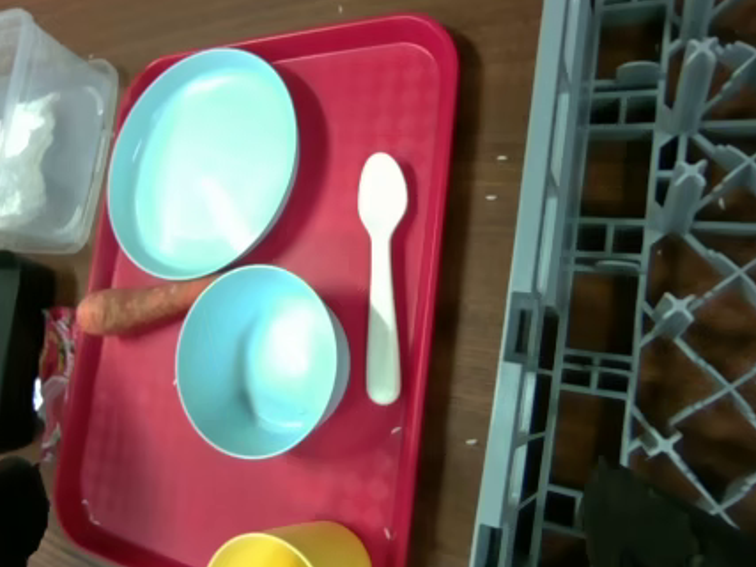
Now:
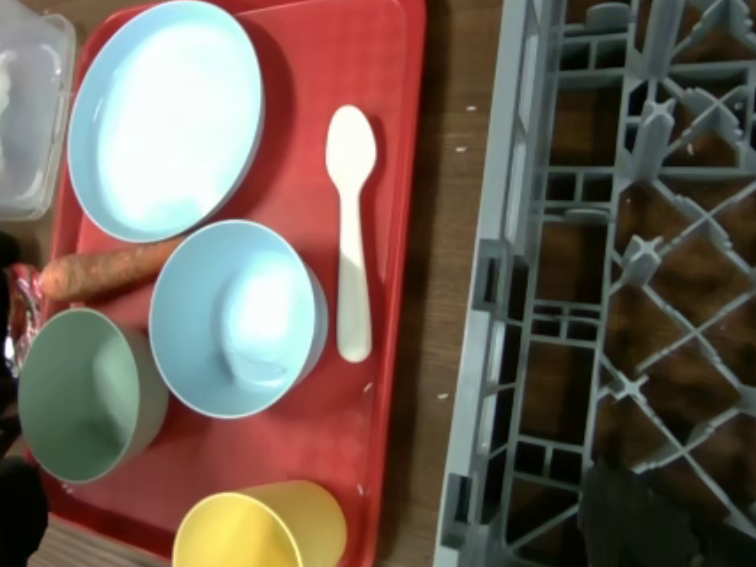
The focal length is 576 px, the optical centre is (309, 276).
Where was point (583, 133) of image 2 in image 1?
[613, 184]
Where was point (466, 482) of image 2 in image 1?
[496, 533]
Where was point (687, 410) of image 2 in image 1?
[722, 465]
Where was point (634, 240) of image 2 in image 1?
[666, 297]
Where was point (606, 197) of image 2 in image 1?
[637, 249]
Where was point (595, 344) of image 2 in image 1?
[627, 395]
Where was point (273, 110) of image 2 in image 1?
[307, 156]
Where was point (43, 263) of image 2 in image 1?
[79, 296]
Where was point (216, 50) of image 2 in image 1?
[253, 96]
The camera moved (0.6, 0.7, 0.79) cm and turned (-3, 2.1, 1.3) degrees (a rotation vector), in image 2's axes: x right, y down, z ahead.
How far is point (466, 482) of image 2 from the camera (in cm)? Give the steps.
Same point in image 1: (496, 533)
Lens distortion: small
Without the rotation = (496, 533) rotated by (3, -2.1, -1.3) degrees = (474, 491)
Disparity in y = 491 - 482 = 9 px, too small to triangulate
Estimated depth ≈ 22.7 cm
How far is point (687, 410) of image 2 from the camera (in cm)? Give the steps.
Same point in image 1: (722, 465)
Lens distortion: small
Without the rotation = (722, 465) rotated by (3, -2.1, -1.3) degrees = (689, 419)
Disparity in y = 419 - 410 = 9 px, too small to triangulate
Estimated depth ≈ 27.0 cm
